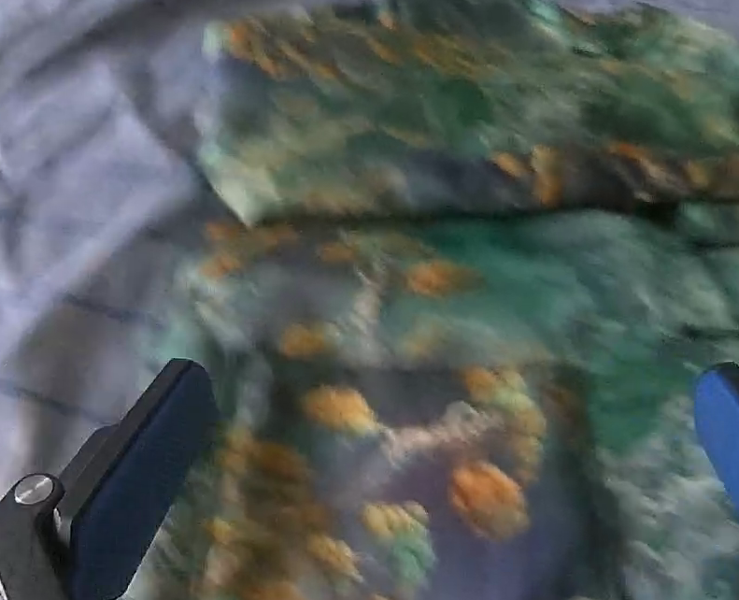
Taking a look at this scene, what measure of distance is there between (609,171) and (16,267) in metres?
0.325

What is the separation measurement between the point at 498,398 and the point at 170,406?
0.465 feet

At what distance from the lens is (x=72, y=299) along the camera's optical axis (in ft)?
0.849

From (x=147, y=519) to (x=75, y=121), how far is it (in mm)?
346

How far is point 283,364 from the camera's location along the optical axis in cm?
22.0

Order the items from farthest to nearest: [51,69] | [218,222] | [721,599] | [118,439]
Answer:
1. [51,69]
2. [218,222]
3. [721,599]
4. [118,439]

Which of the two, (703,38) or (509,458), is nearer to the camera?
(509,458)

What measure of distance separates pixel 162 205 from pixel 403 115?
144 millimetres

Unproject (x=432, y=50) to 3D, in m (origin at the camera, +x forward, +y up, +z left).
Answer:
(0.362, 0.168, -0.040)

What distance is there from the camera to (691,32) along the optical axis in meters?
0.446

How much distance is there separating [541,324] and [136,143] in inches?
10.57

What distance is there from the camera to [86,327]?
0.250 meters

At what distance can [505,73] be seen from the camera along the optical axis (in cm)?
35.0

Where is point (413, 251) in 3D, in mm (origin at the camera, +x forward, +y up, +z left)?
(264, 22, -20)

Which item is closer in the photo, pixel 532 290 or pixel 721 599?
pixel 721 599

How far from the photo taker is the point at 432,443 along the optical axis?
0.201m

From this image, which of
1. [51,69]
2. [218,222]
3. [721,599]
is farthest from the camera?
[51,69]

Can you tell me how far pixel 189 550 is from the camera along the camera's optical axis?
0.172m

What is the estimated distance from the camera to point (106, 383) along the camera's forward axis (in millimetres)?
235

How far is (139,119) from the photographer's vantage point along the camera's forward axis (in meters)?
0.354

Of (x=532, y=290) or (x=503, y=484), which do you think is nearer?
(x=503, y=484)

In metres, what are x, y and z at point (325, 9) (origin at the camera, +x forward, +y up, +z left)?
(0.413, 0.226, 0.040)

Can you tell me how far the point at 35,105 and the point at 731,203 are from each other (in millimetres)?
473
